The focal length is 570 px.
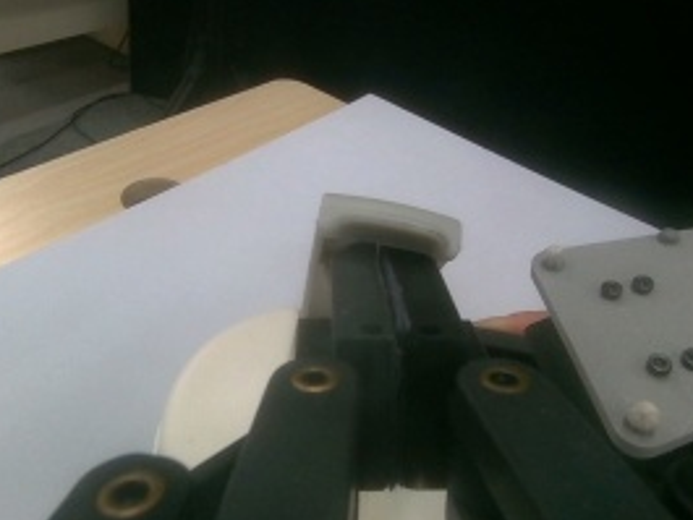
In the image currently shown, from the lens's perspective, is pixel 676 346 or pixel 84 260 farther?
pixel 84 260

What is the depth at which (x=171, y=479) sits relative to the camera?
0.06 metres

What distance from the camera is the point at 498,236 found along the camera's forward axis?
42.1cm

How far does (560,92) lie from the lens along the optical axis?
0.65 metres

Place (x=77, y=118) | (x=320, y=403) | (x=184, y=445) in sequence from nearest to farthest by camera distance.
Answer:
(x=320, y=403) < (x=184, y=445) < (x=77, y=118)

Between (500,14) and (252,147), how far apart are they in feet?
1.16

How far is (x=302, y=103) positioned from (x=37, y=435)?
0.41m

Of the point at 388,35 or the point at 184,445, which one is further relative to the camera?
the point at 388,35

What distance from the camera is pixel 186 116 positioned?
51.0 cm

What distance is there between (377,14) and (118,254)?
556mm

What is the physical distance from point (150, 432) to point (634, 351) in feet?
0.68

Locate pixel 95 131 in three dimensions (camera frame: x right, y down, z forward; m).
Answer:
(-0.736, -0.376, 1.624)

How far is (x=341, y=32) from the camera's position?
32.14 inches

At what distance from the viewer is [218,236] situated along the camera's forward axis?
360mm

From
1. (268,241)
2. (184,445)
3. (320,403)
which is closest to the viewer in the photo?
(320,403)

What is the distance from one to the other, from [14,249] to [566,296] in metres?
0.34

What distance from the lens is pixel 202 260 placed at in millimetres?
341

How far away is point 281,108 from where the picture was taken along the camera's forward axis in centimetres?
55.5

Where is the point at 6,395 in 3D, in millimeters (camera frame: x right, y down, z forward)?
(-155, 62, 251)

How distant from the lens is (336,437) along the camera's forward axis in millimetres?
62

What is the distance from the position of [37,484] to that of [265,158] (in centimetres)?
28.2

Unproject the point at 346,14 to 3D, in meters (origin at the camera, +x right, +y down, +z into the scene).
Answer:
(-0.001, -0.347, 0.796)

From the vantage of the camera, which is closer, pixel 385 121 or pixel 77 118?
pixel 385 121
